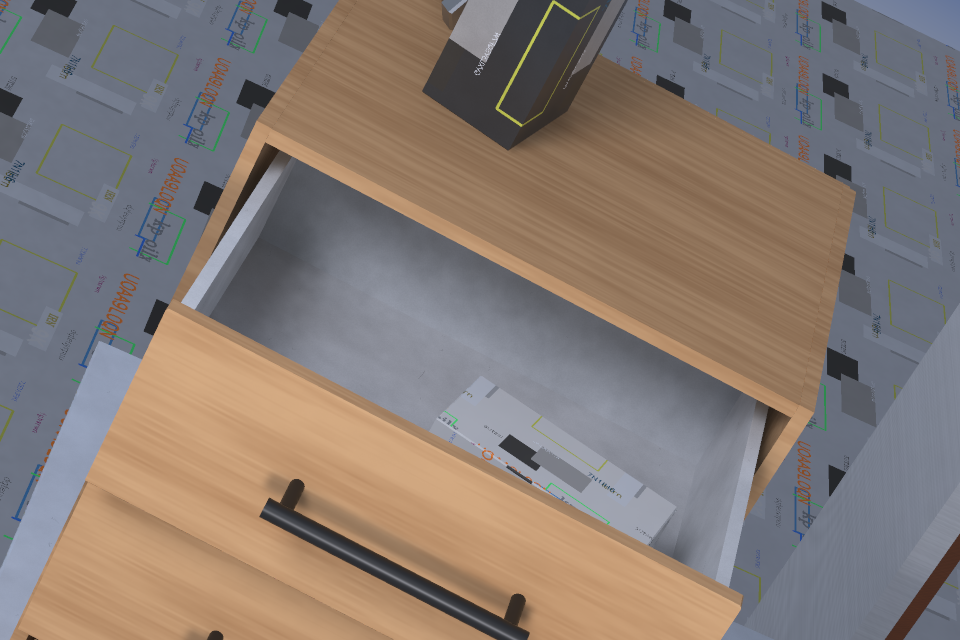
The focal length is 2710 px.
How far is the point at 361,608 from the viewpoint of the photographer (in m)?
1.408

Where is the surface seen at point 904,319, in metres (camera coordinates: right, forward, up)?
(0.798, 5.085, 0.001)

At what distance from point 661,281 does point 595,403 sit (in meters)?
0.131

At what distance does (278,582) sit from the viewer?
4.732 feet

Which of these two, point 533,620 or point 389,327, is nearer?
point 533,620

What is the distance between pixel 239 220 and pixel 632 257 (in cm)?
23.9

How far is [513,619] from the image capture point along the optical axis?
1.364m

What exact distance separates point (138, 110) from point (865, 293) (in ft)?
4.813

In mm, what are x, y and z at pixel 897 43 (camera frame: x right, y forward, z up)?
(951, 6164, 630)

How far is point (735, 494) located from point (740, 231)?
23.2 centimetres

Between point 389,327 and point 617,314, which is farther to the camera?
point 389,327

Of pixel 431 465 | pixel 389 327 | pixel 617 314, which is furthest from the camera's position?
pixel 389 327

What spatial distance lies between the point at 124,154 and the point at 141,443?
2997mm

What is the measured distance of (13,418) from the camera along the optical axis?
368.2cm

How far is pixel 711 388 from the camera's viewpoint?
1.649 m

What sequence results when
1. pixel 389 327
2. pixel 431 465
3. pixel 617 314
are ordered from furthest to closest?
1. pixel 389 327
2. pixel 617 314
3. pixel 431 465

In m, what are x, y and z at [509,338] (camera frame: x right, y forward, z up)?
(0.018, 1.661, -0.011)

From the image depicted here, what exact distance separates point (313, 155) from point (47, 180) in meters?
2.734

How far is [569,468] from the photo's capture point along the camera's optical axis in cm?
148.0

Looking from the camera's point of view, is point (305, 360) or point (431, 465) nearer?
point (431, 465)

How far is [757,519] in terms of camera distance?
169.51 inches

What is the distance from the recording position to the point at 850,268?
5.155 meters

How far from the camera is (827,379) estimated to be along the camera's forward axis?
477.0 cm
